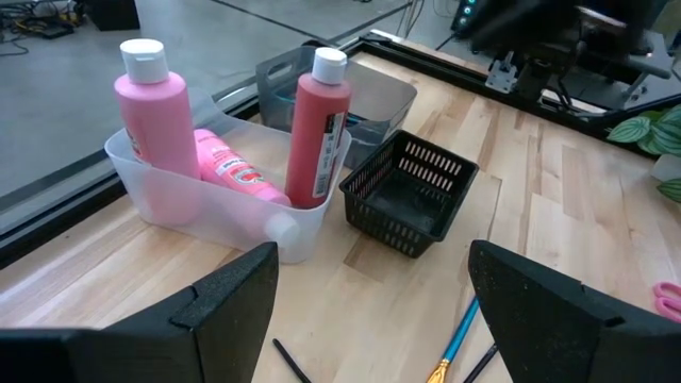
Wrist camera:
Prompt: In which lateral direction, left or right, does the black basket near x=405, y=189 sit relative to the gripper?
Options: left | right
Response: right

Prompt: What's the distance to the black basket near x=405, y=189 from the camera position?
Options: 53.6 in | 30.2 in | 94.9 in | 17.0 in
Response: 17.0 in

